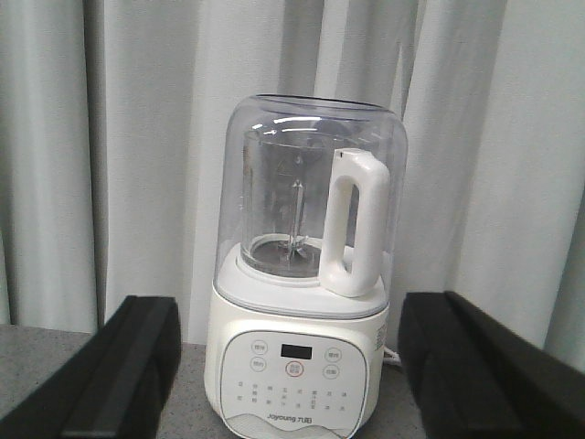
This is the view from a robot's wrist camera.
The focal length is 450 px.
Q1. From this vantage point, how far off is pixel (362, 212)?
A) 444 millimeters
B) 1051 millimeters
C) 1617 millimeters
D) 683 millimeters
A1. A)

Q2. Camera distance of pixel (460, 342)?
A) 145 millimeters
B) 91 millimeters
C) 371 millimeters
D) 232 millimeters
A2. B)

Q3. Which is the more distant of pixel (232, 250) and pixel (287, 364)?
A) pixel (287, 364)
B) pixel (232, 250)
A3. B)

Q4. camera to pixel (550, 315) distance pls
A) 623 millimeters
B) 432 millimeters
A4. A)

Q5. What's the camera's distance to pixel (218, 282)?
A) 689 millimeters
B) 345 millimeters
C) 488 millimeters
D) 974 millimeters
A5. C)

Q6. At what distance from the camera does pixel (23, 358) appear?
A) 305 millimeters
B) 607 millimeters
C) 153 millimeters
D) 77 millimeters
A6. B)

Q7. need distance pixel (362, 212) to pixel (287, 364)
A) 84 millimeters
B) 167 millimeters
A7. B)

